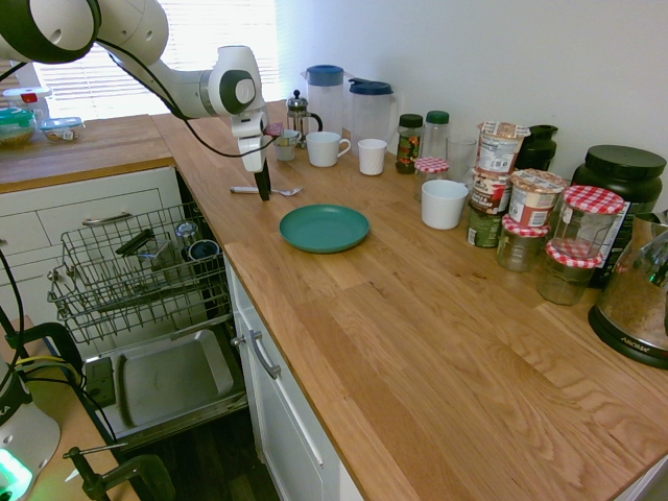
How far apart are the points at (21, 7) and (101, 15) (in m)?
0.144
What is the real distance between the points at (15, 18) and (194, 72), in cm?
42.3
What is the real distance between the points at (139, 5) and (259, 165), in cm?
38.5
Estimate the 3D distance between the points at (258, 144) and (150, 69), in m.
0.244
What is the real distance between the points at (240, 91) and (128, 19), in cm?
26.9
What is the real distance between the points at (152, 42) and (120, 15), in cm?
6.0
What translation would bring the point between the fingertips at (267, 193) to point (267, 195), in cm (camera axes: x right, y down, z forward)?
0.8, 1.2, -4.9
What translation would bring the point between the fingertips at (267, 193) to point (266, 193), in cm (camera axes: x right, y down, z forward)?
0.6, 0.8, -5.3
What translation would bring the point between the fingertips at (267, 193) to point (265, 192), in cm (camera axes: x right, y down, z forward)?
0.4, 0.5, -5.5
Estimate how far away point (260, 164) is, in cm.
90.1
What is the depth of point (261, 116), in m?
0.902
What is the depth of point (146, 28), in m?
0.583
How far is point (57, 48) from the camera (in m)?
0.443
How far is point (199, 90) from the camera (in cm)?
79.5
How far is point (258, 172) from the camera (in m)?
0.950
